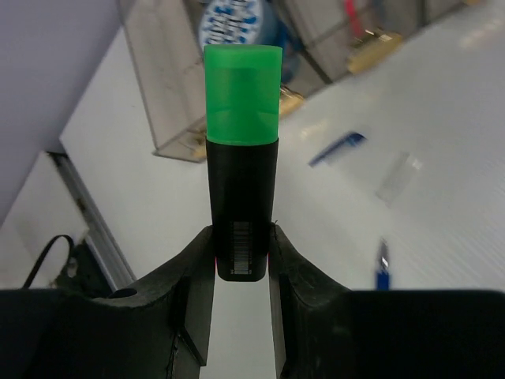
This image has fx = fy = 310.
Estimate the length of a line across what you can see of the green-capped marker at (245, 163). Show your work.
Physical size ≈ 2.6 cm
Endpoints: (208, 163), (275, 163)
Size in pixels = 275 - 208 = 67 px
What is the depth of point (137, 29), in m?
0.33
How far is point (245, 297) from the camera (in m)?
0.30
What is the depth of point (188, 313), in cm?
7.6
